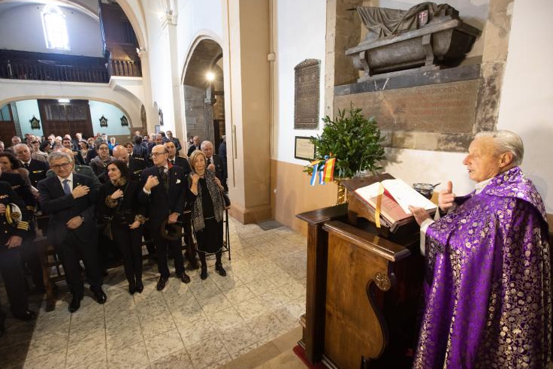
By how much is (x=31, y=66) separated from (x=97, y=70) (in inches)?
118

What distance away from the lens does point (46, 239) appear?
10.0 ft

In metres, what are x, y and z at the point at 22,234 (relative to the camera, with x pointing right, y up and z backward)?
(-2.65, -0.52, -2.90)

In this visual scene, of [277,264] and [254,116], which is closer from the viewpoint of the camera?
[277,264]

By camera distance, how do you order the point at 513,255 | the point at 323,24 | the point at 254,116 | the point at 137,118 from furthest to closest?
the point at 137,118
the point at 254,116
the point at 323,24
the point at 513,255

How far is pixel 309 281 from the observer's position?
1.84 m

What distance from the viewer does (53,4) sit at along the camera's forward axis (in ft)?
56.9

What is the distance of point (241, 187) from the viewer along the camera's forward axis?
578 cm

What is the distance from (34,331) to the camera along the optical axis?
110 inches

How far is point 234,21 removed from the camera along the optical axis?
17.1 feet

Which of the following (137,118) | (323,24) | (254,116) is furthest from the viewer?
(137,118)

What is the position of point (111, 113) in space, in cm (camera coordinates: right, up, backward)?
(-1129, 484, -1889)

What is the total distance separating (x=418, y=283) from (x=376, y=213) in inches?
33.3

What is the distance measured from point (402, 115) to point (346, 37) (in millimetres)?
1637

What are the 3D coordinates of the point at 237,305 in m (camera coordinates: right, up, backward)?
(-0.44, -1.37, -3.16)

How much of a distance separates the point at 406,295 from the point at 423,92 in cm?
223

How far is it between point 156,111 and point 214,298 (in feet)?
40.4

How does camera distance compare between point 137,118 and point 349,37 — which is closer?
point 349,37

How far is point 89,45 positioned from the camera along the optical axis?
60.4ft

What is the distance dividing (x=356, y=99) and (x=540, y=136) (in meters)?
2.02

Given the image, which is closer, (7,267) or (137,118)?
(7,267)

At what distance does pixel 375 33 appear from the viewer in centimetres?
337

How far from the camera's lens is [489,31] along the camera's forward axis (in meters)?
2.50
